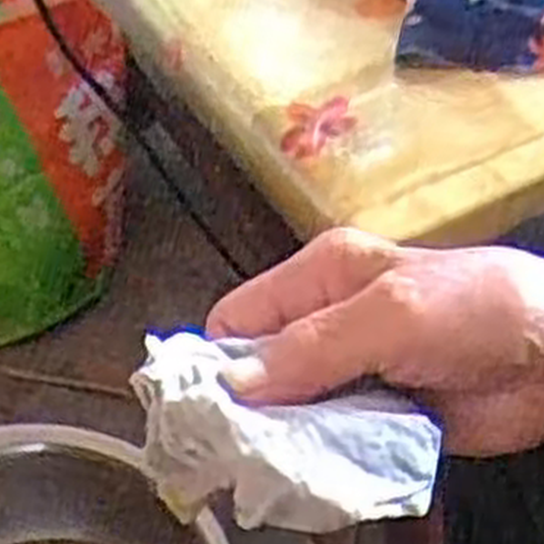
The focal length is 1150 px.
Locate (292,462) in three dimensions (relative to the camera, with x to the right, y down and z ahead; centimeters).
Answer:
(0.7, 6.1, 36.5)

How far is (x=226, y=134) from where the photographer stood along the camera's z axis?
62.3 centimetres

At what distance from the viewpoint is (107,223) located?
1.16 m

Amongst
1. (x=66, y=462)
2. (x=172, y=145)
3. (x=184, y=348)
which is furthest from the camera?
(x=172, y=145)

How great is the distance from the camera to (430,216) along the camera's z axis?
523 mm

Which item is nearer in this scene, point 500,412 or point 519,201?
point 500,412

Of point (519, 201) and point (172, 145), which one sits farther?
point (172, 145)

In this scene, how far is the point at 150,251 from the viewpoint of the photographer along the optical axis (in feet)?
3.86

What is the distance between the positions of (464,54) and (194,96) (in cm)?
15.5

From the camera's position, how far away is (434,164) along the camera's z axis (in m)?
0.54

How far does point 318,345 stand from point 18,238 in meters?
0.76

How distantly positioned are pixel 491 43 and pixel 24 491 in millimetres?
562

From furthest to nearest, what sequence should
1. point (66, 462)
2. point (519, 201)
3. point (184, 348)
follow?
1. point (66, 462)
2. point (519, 201)
3. point (184, 348)

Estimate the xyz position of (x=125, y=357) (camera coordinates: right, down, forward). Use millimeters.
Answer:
(-139, 81, 1102)

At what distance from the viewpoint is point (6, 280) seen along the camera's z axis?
3.629ft

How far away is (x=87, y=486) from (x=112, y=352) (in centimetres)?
18.4

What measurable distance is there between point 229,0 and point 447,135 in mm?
175

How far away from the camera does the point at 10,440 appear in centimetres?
92.4

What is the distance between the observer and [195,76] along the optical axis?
2.089ft

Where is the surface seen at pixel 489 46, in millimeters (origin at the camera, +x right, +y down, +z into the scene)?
(109, -114, 577)

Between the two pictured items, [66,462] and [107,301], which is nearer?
[66,462]

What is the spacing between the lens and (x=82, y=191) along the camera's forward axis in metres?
1.15

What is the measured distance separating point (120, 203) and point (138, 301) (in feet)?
0.33
